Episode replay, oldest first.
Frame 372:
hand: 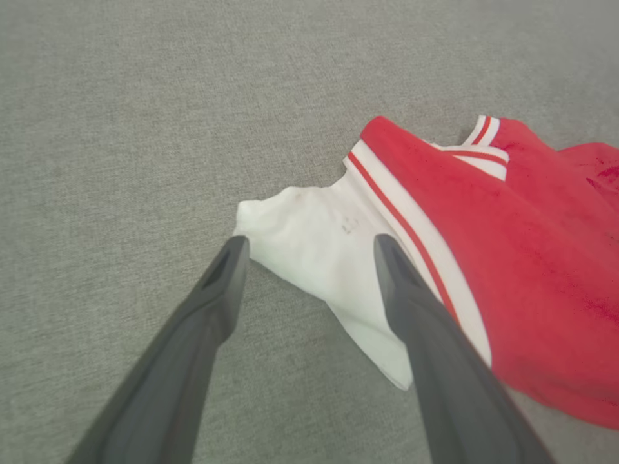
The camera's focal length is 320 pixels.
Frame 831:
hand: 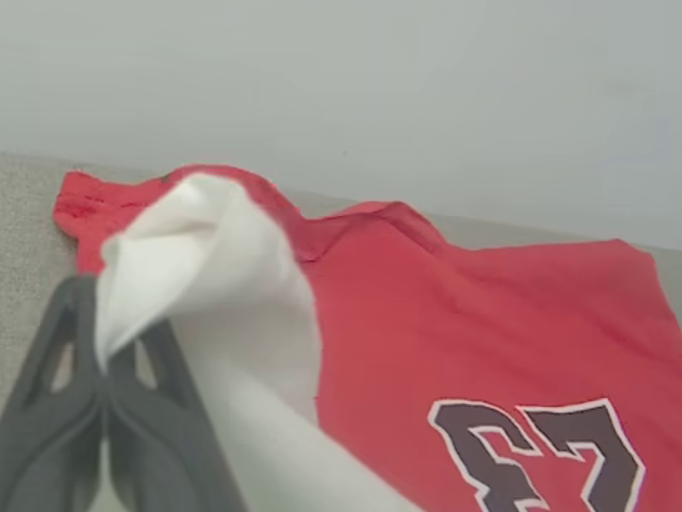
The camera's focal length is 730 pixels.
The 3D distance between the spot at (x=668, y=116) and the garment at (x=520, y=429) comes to 54.4 centimetres.
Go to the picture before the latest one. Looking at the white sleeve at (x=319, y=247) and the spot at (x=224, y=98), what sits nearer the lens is the white sleeve at (x=319, y=247).
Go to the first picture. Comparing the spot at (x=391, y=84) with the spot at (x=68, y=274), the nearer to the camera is the spot at (x=68, y=274).
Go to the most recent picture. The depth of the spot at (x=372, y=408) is 30.4 centimetres.
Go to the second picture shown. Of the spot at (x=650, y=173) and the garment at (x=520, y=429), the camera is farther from the spot at (x=650, y=173).
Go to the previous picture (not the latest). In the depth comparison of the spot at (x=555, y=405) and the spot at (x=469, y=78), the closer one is the spot at (x=555, y=405).
